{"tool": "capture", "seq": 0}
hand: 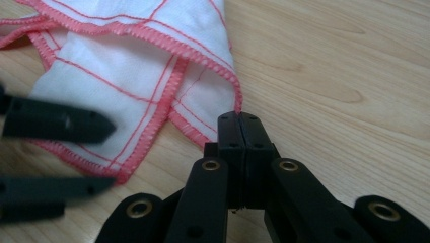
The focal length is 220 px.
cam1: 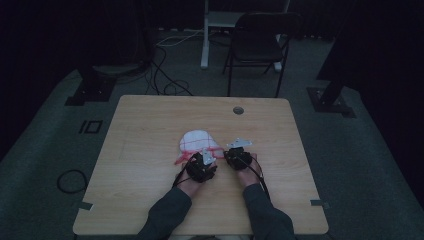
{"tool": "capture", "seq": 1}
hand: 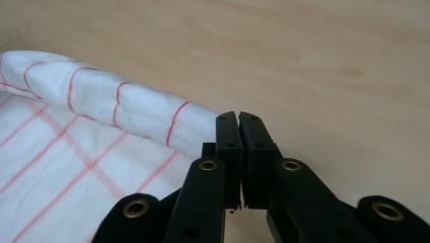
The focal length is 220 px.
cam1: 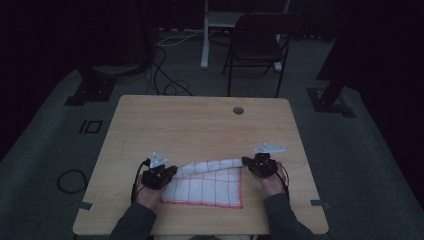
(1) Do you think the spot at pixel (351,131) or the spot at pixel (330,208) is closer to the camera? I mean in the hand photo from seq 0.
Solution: The spot at pixel (330,208).
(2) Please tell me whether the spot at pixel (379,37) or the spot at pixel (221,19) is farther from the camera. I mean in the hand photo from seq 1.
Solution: The spot at pixel (221,19).
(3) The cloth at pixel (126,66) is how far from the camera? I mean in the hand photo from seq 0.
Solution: Around 13.0 cm.
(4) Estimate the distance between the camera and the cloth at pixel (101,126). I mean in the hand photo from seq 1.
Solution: Around 18.9 cm.
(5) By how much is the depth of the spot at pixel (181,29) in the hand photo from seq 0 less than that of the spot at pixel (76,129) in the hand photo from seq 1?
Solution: 8.4 cm.
